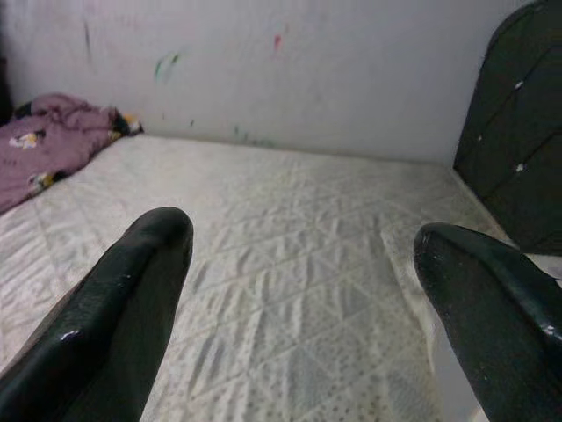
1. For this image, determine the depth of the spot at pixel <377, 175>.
121.3 centimeters
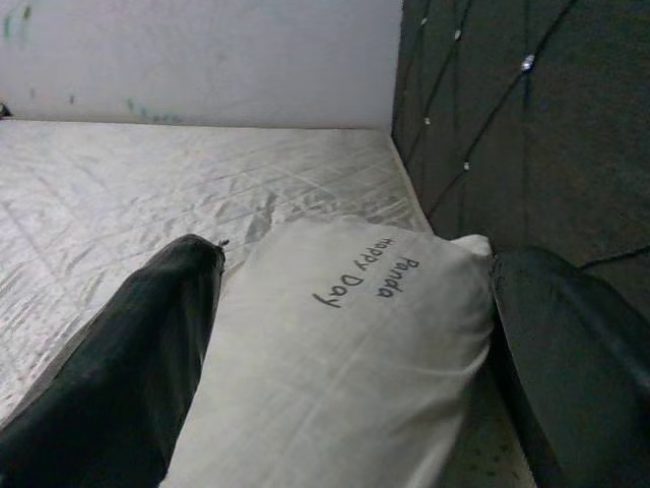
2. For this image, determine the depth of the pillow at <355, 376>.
33.4 centimeters
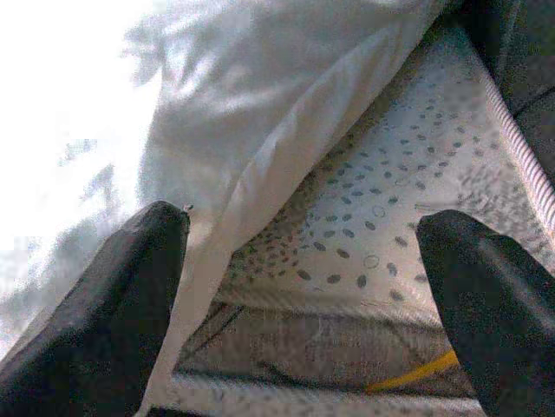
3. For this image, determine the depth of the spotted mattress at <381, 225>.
22.4 centimeters
